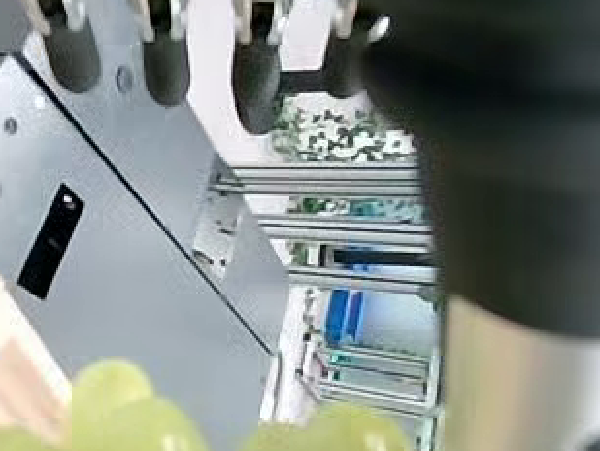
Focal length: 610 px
Operator: distance from camera to the point at (111, 403), in cm? Don't use digits.
Robot: eleven centimetres
Operator: Find the distance between the point at (230, 366) and the camera. Measure in cm. Don't use digits.
Robot: seventy centimetres
Operator: I'd like to know which is nearer the camera: the point at (74, 164) or the point at (202, 201).
Robot: the point at (74, 164)
Operator: Tell me the distance from the viewpoint to the point at (465, 282). Measure in cm. Don't use digits.
Robot: six centimetres
